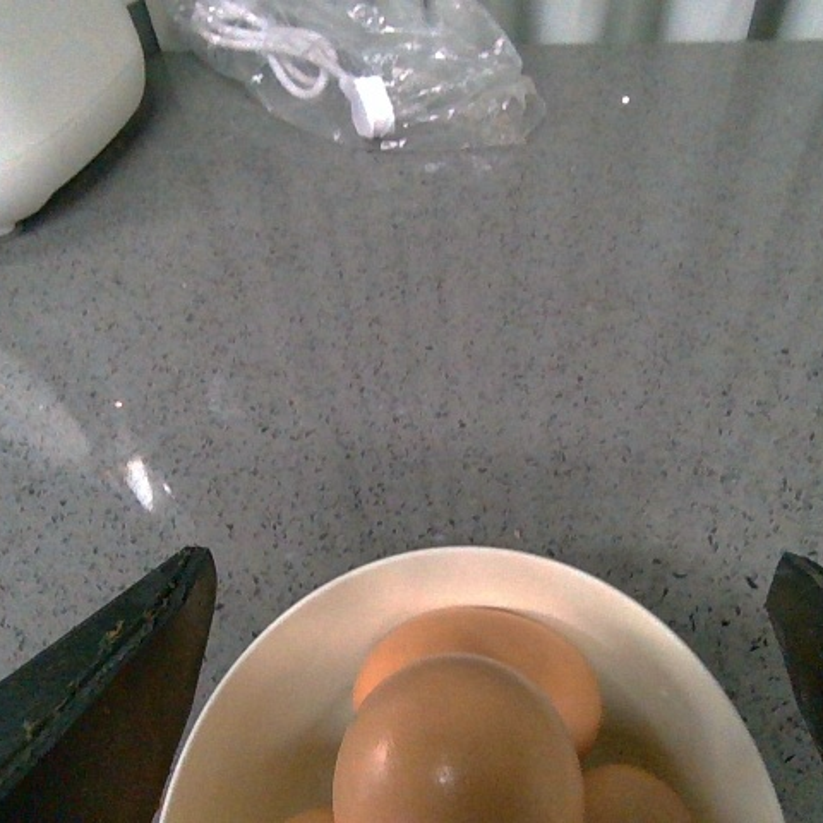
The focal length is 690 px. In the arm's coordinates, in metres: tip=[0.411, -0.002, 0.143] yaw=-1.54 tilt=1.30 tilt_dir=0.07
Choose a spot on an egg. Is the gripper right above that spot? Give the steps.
Egg: pixel (455, 741)
Going straight down, the gripper lands at: (493, 689)
Gap right in the picture ≈ -0.007 m
Gap up in the picture ≈ -0.010 m
Picture right, in the arm's axes = (cos(yaw), sin(yaw)) = (cos(-1.54), sin(-1.54)) = (0.031, -1.000)
Picture up, in the arm's axes = (-sin(yaw), cos(yaw)) = (1.000, 0.031)
Move = gap right × picture right + gap up × picture up = -0.007 × (0.031, -1.000) + (-0.010) × (1.000, 0.031) = (-0.010, 0.007) m
Goal = tip + move = (0.411, -0.002) + (-0.010, 0.007) = (0.401, 0.005) m
Length of the move = √((-0.010)² + 0.007²) = 0.012 m
Lined up (within 0.02 m)? 0.012 < 0.02, so yes
